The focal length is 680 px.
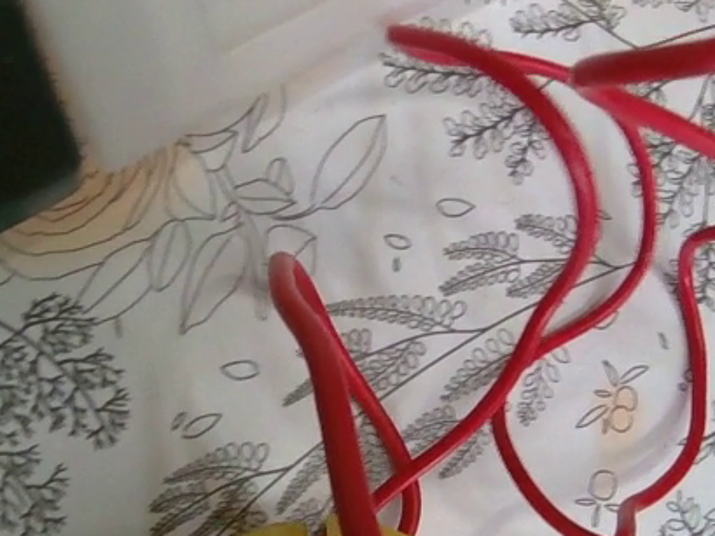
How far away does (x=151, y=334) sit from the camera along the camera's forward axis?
99 millimetres

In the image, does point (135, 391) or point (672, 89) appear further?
point (672, 89)

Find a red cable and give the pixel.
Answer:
(331, 391)

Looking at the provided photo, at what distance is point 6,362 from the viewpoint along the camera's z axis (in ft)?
0.297

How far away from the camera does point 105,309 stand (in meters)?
0.097

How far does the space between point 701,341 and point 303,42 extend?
10.2cm

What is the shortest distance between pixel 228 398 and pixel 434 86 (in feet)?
0.217

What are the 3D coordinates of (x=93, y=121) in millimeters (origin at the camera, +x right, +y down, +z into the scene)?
(-26, -15, 67)

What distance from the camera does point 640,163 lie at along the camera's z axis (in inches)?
5.52

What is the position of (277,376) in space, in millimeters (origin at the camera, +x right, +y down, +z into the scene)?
(-13, 17, 105)

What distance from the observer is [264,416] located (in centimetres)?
10.4

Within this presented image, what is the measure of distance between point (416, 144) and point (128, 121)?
0.063 metres

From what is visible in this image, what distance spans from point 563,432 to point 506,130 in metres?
0.056

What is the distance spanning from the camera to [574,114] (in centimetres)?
13.6

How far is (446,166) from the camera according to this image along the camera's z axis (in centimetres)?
12.3

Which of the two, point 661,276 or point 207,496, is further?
point 661,276

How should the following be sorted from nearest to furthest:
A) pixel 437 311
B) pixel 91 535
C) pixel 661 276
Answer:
pixel 91 535, pixel 437 311, pixel 661 276

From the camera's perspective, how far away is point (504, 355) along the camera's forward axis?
122mm
